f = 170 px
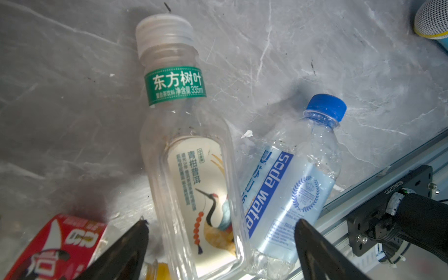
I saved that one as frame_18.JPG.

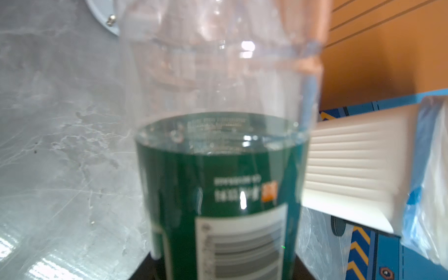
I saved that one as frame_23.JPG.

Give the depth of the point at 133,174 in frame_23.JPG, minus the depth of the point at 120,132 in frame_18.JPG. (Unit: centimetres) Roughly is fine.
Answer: 8 cm.
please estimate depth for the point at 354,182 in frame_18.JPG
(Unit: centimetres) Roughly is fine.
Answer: 24 cm.
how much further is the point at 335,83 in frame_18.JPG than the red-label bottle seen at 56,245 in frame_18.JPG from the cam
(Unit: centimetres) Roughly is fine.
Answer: 11 cm.
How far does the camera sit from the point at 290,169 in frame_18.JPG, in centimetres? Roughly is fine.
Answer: 14 cm.
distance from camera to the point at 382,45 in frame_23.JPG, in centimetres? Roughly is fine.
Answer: 41 cm.
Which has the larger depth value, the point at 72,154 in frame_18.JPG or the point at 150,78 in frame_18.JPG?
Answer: The point at 72,154 in frame_18.JPG.
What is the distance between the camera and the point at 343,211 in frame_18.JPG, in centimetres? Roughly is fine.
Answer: 25 cm.
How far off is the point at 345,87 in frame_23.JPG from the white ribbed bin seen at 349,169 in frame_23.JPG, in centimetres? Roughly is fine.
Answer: 31 cm.
